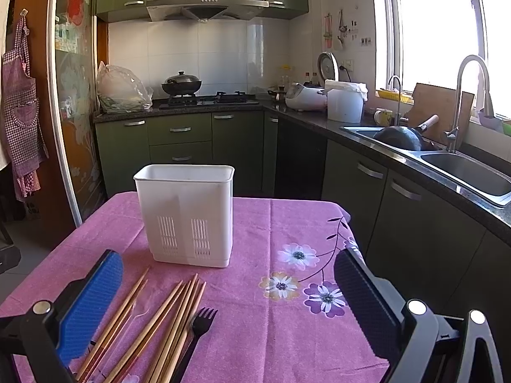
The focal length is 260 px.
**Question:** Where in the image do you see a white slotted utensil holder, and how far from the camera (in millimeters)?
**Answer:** (187, 213), 369 mm

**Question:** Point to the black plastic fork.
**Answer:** (195, 337)

